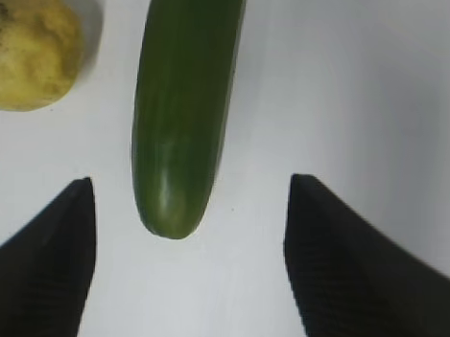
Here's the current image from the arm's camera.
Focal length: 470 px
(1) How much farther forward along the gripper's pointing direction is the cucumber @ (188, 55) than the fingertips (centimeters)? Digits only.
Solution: 11.3
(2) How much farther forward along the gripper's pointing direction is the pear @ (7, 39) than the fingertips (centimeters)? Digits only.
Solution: 10.9
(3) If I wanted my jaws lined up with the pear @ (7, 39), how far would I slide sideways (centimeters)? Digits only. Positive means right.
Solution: -8.0
